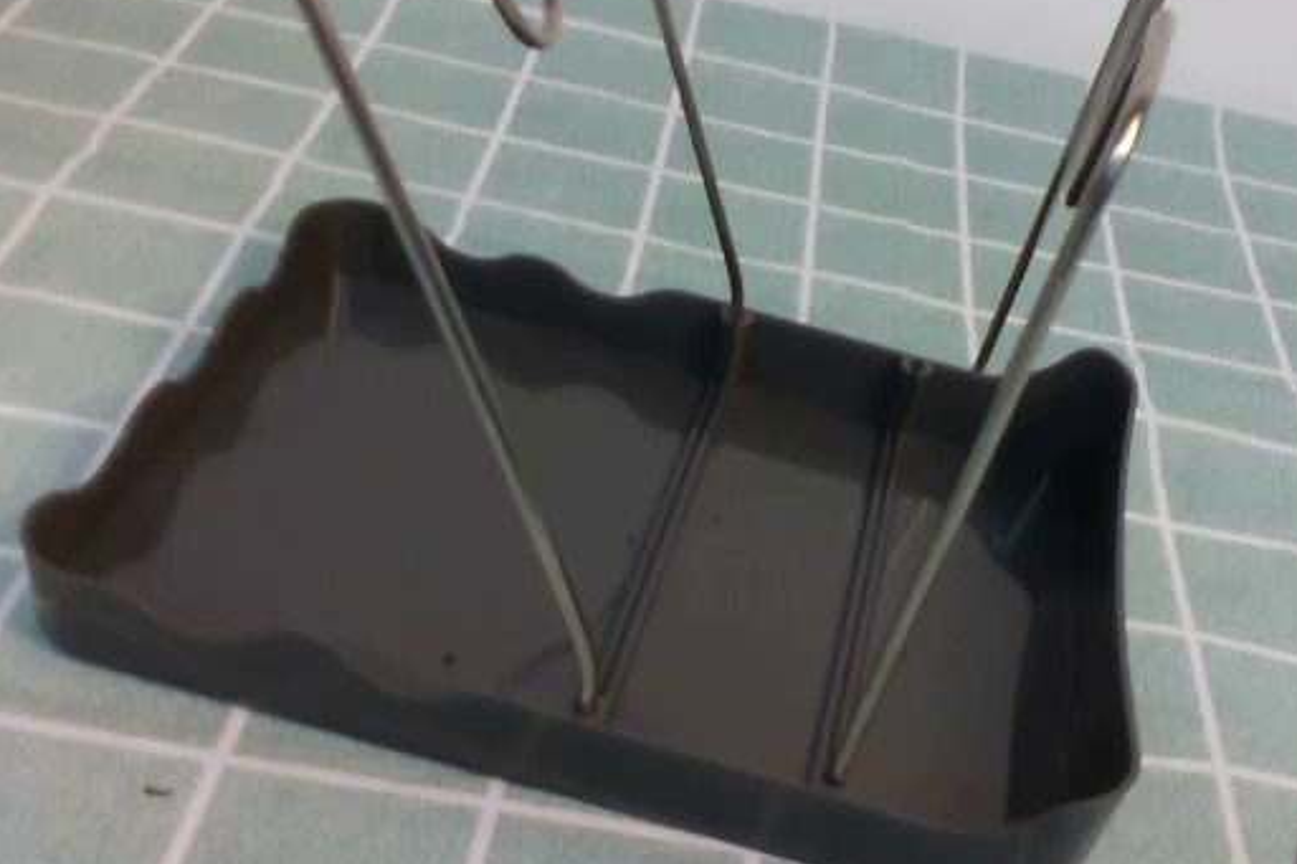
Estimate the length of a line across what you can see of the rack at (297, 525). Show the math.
True size ~ 22.3 cm
Opposite edges: (223, 314), (1132, 387)
Size in pixels = sqrt((1132 - 223)**2 + (387 - 314)**2) = 912 px
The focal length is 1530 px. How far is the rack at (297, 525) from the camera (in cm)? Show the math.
Distance = focal length * true size / size in pixels = 1530 * 22.3 / 912 = 37.4 cm
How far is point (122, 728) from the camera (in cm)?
29.6
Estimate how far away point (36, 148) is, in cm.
42.6
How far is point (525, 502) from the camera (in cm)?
26.5
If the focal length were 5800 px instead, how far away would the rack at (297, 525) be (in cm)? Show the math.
Distance = focal length * true size / size in pixels = 5800 * 22.3 / 912 = 141.8 cm
